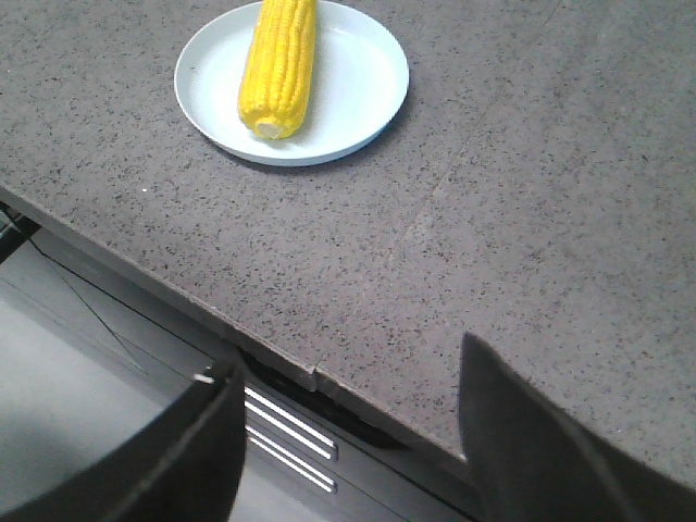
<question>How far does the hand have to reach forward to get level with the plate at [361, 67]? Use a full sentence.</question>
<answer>In the pointing direction, the distance still to close between the jaws and the plate at [361, 67] is 0.380 meters.</answer>
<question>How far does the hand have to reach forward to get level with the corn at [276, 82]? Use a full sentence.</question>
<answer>In the pointing direction, the distance still to close between the jaws and the corn at [276, 82] is 0.301 meters.</answer>
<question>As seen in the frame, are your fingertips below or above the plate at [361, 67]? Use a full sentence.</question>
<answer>The fingertips appear below the plate at [361, 67] in the frame.</answer>
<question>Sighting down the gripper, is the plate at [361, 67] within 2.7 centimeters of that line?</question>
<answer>No.</answer>
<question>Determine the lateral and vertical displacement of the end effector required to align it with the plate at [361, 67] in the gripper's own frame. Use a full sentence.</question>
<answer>The alignment correction needed for the plate at [361, 67] in the gripper's own frame is 0.008 meters right and 0.054 meters up.</answer>
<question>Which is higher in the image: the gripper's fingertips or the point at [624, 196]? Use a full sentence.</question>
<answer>The point at [624, 196] is higher in the image.</answer>
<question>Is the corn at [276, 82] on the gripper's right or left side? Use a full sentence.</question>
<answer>To reach the corn at [276, 82], the hand has to go left.</answer>
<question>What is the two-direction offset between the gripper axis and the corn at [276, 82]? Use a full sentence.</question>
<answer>To line the gripper up with the corn at [276, 82] in its own frame, it should move 0.054 meters left and 0.048 meters up.</answer>
